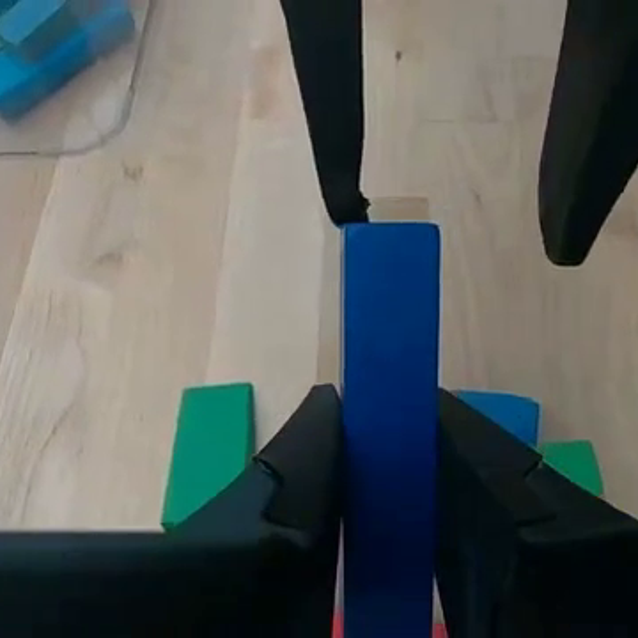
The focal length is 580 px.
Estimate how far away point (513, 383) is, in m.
0.229
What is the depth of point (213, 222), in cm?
27.3
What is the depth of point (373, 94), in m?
0.298
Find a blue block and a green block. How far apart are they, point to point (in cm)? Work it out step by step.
Blue block: at (392, 250), depth ~ 8.6 cm
Green block: at (215, 440), depth ~ 21.4 cm
Difference across the image ~ 7.4 cm
Depth difference = 21.4 - 8.6 = 12.8 cm
Total distance = sqrt(difference across the image**2 + depth difference**2) = sqrt(7.4**2 + 12.8**2) = 14.8 cm
